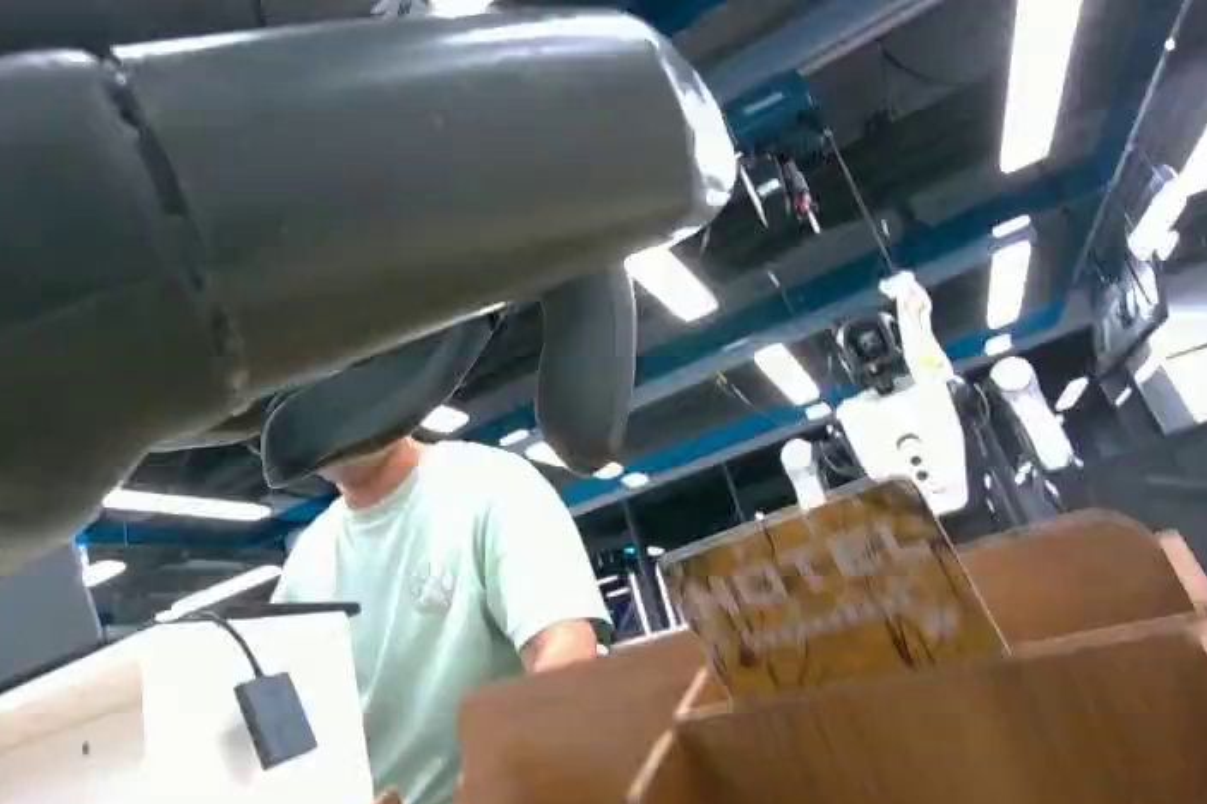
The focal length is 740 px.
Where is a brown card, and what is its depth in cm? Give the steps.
Position in the image: (834, 592)
Edges: (706, 651), (956, 557)
Span in pixels = √((956 − 706)² + (651 − 557)²) = 267 px
Real span ≈ 5.6 cm
Distance = focal length × real span ÷ span in pixels = 740 × 5.6 ÷ 267 = 15.5 cm
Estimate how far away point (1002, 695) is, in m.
0.14
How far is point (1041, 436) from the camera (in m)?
1.71
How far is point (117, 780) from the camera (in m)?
0.89
